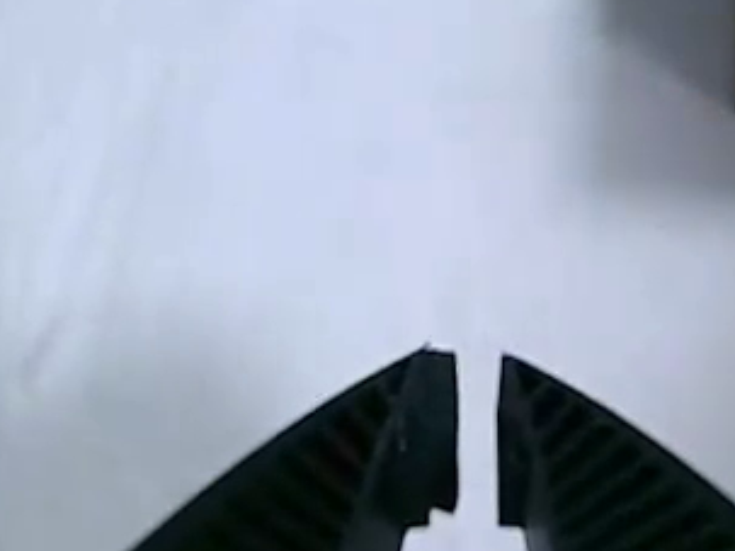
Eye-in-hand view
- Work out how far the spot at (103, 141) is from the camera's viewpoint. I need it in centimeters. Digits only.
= 23.1
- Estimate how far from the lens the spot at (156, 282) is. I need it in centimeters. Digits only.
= 21.5
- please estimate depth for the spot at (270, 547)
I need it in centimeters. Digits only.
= 10.1
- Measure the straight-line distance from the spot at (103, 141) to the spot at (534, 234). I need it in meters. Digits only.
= 0.090
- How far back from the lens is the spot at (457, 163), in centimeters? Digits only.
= 21.9
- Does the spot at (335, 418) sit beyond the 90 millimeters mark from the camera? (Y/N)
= Y
